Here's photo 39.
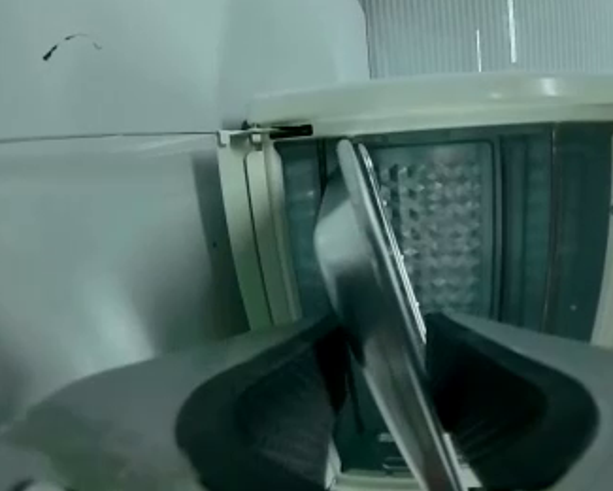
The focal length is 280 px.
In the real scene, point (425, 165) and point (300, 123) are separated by 25.1 centimeters, point to point.
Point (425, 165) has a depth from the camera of 33.8 centimeters.
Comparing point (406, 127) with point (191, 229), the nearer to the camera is point (406, 127).
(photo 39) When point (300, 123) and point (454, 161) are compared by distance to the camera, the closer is point (300, 123).
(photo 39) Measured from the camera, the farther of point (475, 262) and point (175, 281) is point (475, 262).
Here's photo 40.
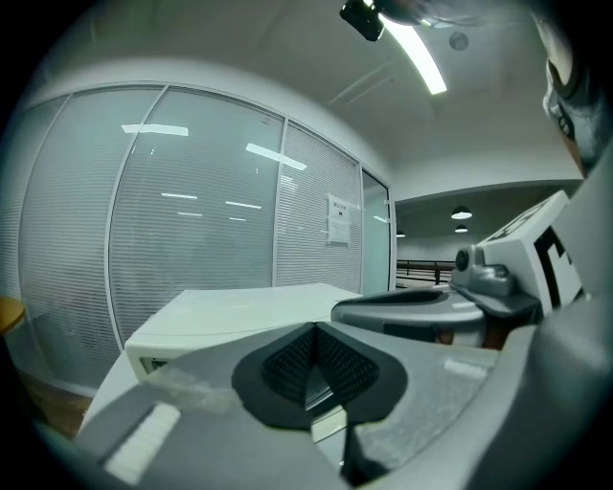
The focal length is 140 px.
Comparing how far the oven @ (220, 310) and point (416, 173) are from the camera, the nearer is the oven @ (220, 310).
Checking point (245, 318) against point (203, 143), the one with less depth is point (245, 318).
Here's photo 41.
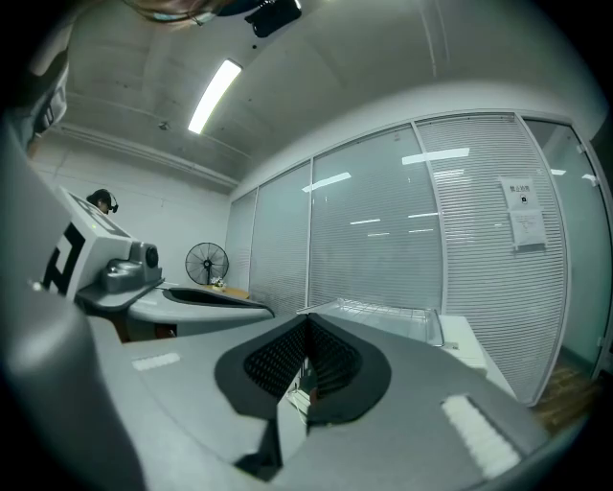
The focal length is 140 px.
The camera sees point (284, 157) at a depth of 181.6 centimeters.
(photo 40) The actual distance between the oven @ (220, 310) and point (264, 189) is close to 91.0 centimeters.
